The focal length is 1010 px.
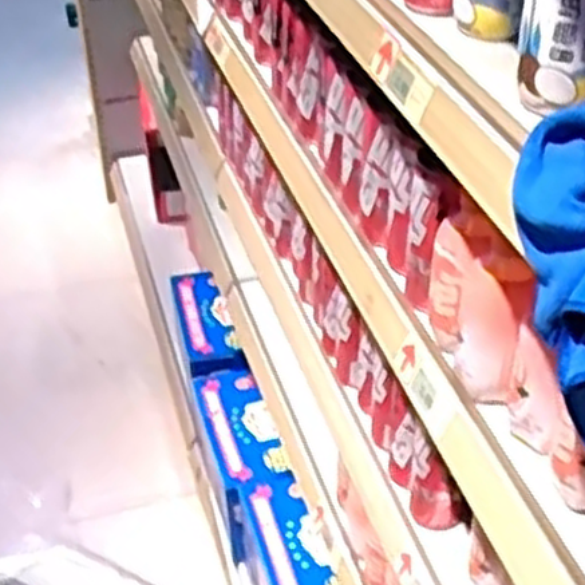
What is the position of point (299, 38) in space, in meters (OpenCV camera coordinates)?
(0.008, -0.283, 1.120)

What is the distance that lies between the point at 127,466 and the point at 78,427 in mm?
122

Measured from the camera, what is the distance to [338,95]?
101.5 cm

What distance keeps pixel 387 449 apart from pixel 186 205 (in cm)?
149.9

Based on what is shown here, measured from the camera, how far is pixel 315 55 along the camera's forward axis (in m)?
1.084

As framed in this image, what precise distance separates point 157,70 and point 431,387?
1.754 metres

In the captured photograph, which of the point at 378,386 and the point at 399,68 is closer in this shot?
the point at 399,68

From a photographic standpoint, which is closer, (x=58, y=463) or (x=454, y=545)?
(x=454, y=545)

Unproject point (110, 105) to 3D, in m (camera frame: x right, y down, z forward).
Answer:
(-0.494, -0.510, 2.764)

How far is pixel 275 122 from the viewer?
50.77 inches

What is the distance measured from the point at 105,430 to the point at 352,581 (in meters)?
0.782

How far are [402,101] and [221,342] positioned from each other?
1.214 metres

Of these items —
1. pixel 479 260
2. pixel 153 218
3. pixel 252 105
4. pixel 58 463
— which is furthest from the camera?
pixel 153 218

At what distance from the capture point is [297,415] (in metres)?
1.464

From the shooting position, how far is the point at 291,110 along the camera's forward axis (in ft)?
3.895

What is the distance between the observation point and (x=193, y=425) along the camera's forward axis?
77.85 inches

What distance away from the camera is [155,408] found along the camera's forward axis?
1987 millimetres

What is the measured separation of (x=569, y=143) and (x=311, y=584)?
104.9cm

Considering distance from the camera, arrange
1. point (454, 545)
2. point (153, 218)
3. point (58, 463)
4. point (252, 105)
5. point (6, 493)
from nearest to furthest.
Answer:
point (6, 493), point (454, 545), point (252, 105), point (58, 463), point (153, 218)

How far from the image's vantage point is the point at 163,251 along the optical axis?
254.3cm

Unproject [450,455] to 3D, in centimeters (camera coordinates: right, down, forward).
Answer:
(12.9, 13.4, 82.0)

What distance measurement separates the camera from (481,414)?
78.8 cm

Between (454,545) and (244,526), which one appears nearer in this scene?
(454,545)
